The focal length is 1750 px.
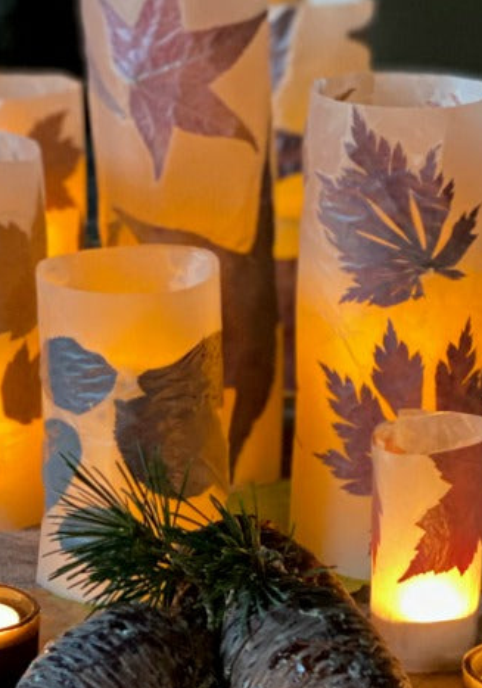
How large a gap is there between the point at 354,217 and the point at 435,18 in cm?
269

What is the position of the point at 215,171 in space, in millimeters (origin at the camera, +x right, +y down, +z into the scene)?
(-13, -87, 878)

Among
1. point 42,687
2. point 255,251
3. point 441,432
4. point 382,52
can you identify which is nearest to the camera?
point 42,687

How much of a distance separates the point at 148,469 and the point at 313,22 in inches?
15.8

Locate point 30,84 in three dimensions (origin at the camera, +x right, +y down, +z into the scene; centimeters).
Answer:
(-13, -15, 104)

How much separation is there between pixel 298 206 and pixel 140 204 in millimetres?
203

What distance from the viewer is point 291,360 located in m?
1.06

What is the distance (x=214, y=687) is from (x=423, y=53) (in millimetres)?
2895

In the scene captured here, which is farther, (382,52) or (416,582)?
(382,52)

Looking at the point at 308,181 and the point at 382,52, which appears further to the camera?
the point at 382,52

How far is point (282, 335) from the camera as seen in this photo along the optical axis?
998 mm

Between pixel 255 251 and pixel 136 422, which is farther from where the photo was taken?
pixel 255 251

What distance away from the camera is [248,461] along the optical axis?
927 mm

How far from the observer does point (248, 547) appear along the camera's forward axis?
65cm

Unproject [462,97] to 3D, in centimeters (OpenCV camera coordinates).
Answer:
(11, -12, 84)

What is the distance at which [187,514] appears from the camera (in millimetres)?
773

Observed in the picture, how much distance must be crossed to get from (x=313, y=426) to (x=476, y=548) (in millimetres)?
130

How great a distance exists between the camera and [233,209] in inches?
35.0

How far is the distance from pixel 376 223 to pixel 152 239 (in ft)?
0.47

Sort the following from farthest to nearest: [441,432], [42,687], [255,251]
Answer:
[255,251] → [441,432] → [42,687]

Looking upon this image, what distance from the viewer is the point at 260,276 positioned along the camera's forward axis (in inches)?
35.9

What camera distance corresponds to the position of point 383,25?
3389 millimetres

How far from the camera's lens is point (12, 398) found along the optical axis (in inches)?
34.5
